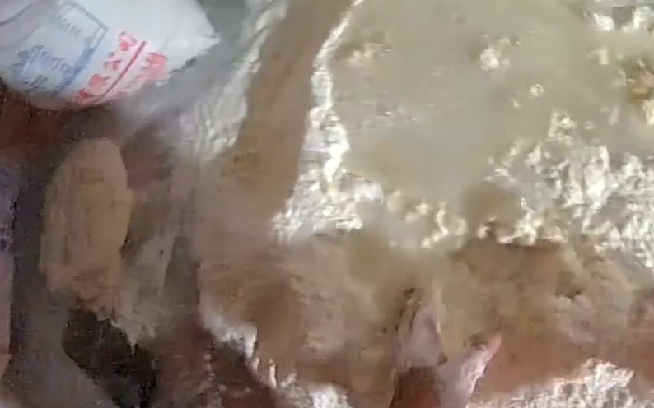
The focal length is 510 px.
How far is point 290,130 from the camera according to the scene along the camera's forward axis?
0.572m

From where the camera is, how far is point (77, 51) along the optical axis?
0.525 m

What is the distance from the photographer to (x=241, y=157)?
597mm

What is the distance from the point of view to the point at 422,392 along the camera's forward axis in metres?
0.363

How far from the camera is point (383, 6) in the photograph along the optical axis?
0.504 metres

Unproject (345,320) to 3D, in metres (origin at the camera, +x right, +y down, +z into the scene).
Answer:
(0.016, 0.112, 0.479)

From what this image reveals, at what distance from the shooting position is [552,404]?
0.420 metres

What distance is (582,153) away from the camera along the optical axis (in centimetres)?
42.8

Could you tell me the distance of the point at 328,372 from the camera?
1.611 ft

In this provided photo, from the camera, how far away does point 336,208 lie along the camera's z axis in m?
0.499
